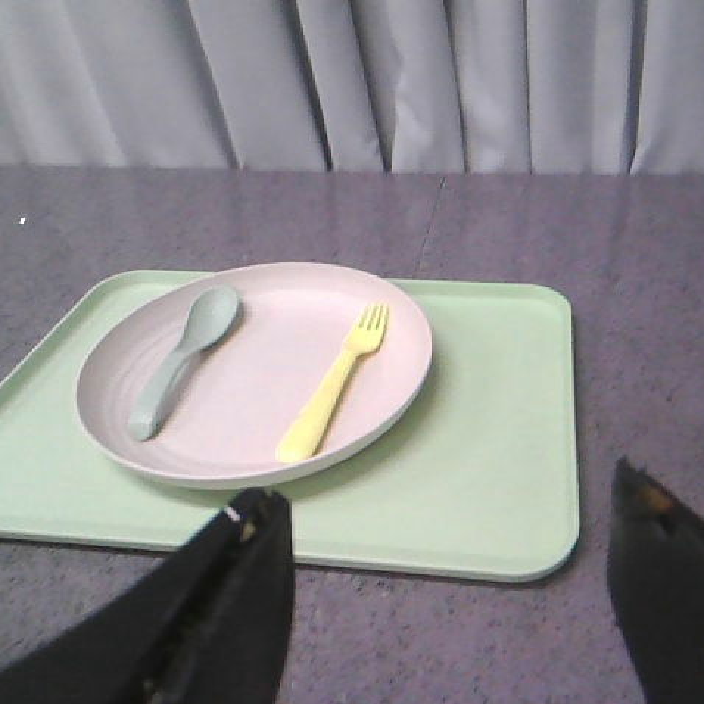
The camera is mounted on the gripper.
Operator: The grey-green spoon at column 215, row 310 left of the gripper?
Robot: yes
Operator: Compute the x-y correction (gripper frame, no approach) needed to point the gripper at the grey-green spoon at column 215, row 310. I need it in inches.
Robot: It's 6.5 in left and 3.9 in down.
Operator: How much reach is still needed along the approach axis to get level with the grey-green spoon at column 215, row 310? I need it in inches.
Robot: 16.0 in more.
